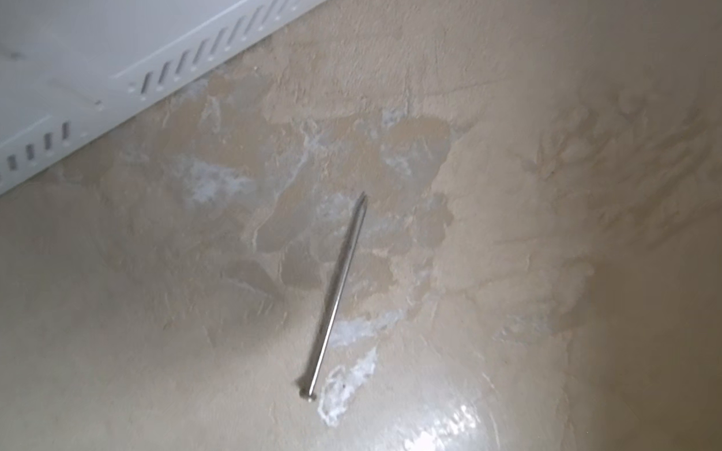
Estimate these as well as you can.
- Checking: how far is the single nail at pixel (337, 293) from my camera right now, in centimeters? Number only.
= 14.6
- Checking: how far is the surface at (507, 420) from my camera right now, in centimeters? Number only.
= 15.5
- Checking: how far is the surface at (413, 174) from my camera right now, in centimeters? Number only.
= 14.9
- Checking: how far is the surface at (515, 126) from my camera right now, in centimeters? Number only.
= 15.4
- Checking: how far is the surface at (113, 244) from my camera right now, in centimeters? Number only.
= 13.4
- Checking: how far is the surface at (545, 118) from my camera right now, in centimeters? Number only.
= 15.6
